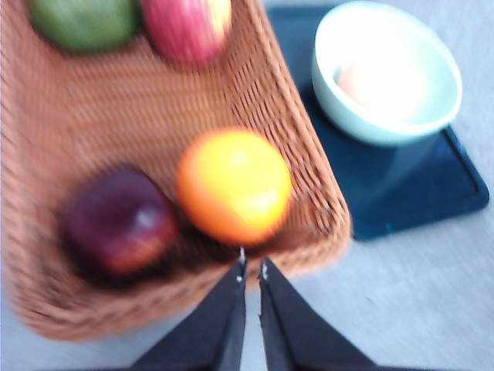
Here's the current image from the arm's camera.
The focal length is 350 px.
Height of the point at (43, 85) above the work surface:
3.8 cm
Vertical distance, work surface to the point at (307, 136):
5.8 cm
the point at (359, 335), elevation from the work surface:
0.0 cm
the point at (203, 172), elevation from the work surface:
6.0 cm
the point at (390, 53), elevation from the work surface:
3.3 cm
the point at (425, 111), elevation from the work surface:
3.2 cm
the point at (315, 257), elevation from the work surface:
6.6 cm
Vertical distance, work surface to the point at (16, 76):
6.0 cm
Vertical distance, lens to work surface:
25.9 cm
